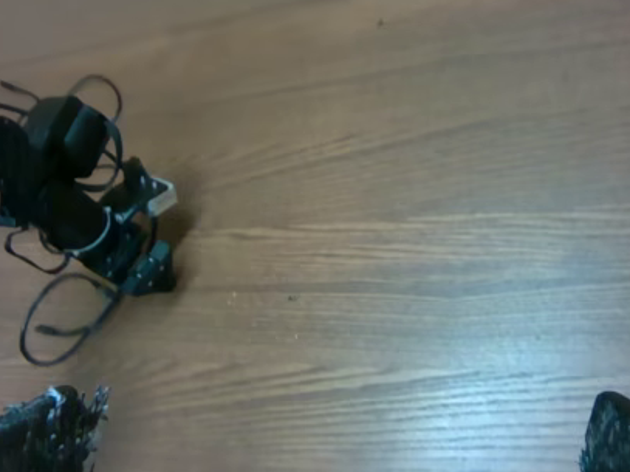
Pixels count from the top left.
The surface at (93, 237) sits 532 mm from the camera.
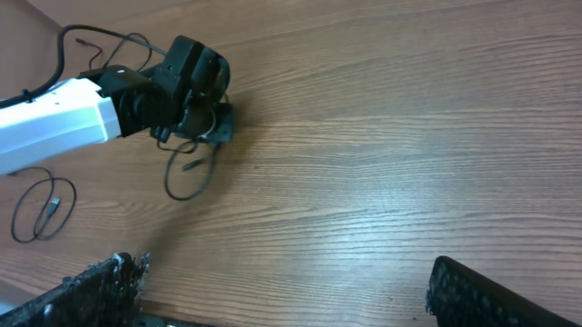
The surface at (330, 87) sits 560 mm from the camera.
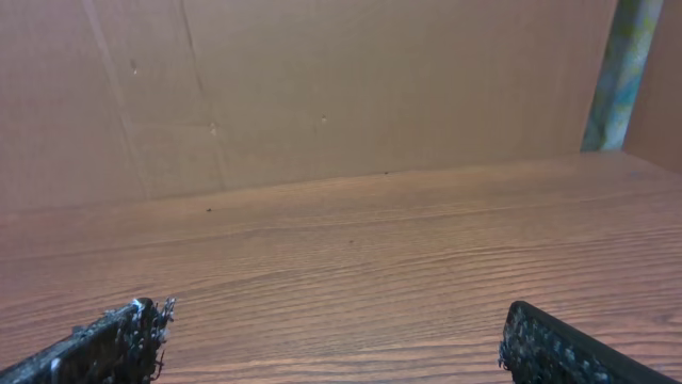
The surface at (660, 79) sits 559 mm from the camera.
